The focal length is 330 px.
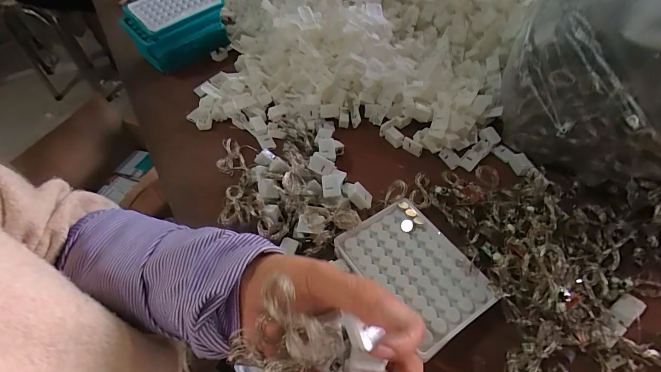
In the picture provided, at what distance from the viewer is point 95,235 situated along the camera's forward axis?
0.278 meters

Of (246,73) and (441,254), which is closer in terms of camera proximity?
(441,254)

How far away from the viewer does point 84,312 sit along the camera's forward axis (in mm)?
211

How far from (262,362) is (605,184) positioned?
40.1 cm

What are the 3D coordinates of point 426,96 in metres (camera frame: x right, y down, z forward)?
(0.133, -0.124, 0.461)

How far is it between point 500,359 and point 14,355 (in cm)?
33.5

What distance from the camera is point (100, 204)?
321 millimetres

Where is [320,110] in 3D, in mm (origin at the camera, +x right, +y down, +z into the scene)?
(-14, -106, 468)

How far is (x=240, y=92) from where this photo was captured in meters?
0.489

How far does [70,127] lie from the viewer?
1383 mm

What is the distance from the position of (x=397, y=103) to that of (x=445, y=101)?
0.065 metres

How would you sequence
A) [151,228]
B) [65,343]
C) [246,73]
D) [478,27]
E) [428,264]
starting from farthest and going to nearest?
[478,27] > [246,73] > [428,264] > [151,228] > [65,343]

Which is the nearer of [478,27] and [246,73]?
[246,73]

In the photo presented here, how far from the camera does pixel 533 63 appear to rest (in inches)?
16.25

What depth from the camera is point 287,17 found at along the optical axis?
0.540 metres

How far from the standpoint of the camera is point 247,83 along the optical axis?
0.495m

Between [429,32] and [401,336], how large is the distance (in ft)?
1.775

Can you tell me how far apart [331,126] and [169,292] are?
313 millimetres

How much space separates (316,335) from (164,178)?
0.351 m

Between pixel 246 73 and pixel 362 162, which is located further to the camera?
pixel 246 73

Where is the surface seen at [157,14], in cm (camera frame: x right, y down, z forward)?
(-27.9, -27.7, 53.4)

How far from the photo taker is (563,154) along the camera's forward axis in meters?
0.386

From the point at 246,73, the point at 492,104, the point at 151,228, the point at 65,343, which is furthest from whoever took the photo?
the point at 246,73
